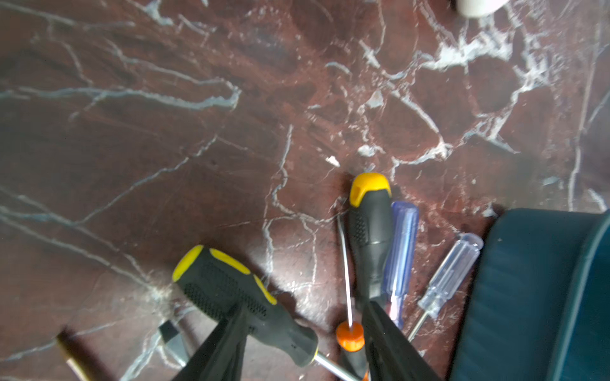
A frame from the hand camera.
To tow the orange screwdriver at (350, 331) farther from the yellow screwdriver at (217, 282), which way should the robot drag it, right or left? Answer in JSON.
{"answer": "right"}
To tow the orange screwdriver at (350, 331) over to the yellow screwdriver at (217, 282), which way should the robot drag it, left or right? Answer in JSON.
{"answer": "left"}
